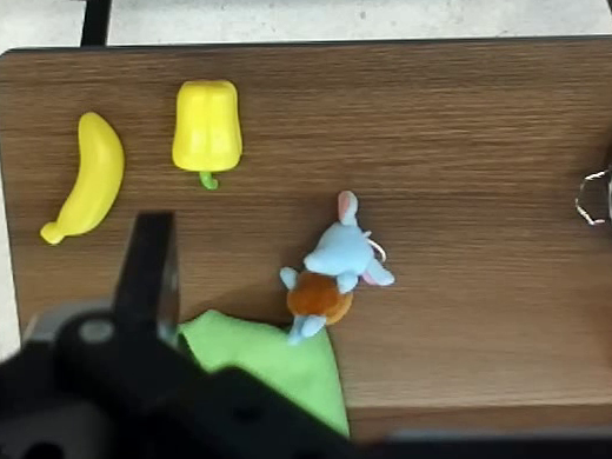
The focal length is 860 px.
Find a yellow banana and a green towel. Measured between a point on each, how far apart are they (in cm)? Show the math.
Yellow banana: at (99, 171), depth ≈ 57.0 cm
Green towel: at (230, 341), depth ≈ 61.9 cm
Difference across the image ≈ 15.0 cm
Depth difference = 61.9 - 57.0 = 4.9 cm
Total distance = sqrt(difference across the image^2 + depth difference^2) = sqrt(15.0^2 + 4.9^2) = 15.8 cm
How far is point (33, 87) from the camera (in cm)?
57.2
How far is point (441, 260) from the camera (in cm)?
62.6
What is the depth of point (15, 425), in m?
0.10
